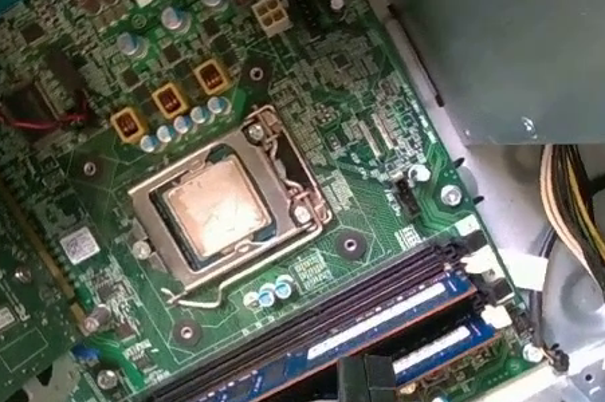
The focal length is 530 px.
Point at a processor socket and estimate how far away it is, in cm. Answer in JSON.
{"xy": [227, 209], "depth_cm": 20.2}
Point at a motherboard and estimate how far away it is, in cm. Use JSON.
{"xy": [167, 145], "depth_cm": 20.3}
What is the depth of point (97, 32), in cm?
20.0
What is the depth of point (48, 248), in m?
0.209
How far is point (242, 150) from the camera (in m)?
0.199
